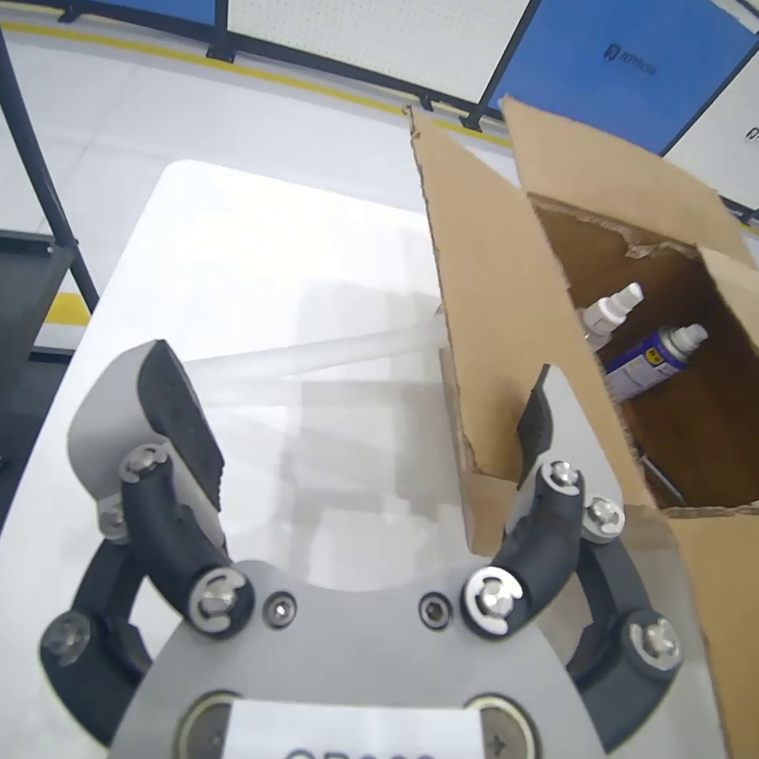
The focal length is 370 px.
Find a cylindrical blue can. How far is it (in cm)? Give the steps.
Position in the image: (648, 358)
Edge pixels: (644, 339), (667, 378)
Apparent span = sqrt((667 - 644)^2 + (378 - 339)^2) = 45 px
True span ≈ 4.3 cm
Distance = focal length * true span / apparent span = 370 * 4.3 / 45 = 35.4 cm
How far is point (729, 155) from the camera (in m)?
2.52
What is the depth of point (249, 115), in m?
1.67
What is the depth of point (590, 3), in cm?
175.5
